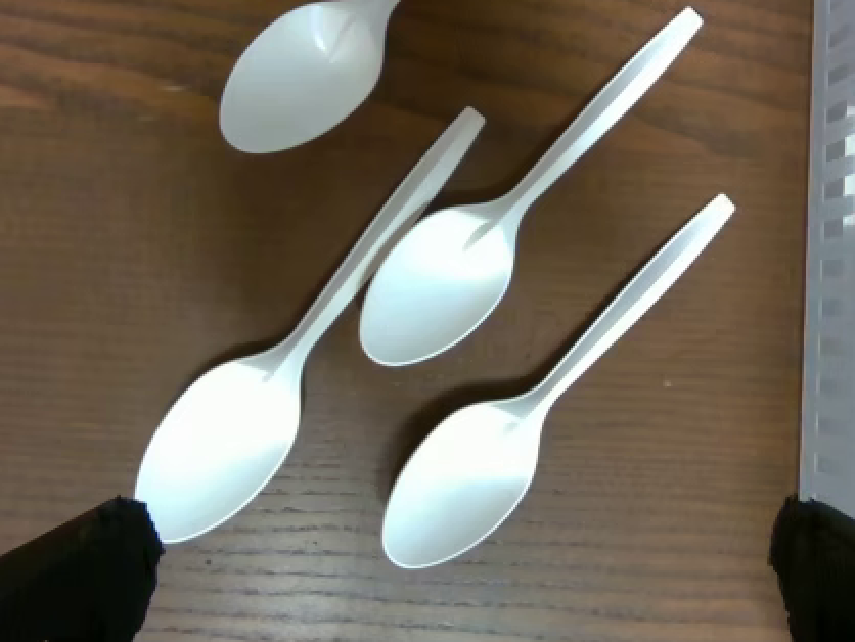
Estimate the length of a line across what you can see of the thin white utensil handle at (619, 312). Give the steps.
True size ≈ 10.0 cm
Endpoints: (534, 398), (729, 203)
Apparent size = √((729 - 534)² + (398 - 203)²) = 276 px
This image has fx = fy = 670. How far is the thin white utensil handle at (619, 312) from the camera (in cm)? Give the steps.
Depth = focal length × true size / apparent size = 670 × 10.0 / 276 = 24.3 cm
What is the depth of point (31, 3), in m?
0.206
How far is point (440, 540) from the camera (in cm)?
21.0
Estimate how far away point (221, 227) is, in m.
0.213
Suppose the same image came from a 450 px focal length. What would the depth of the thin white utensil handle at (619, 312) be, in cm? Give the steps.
Depth = focal length × true size / apparent size = 450 × 10.0 / 276 = 16.3 cm
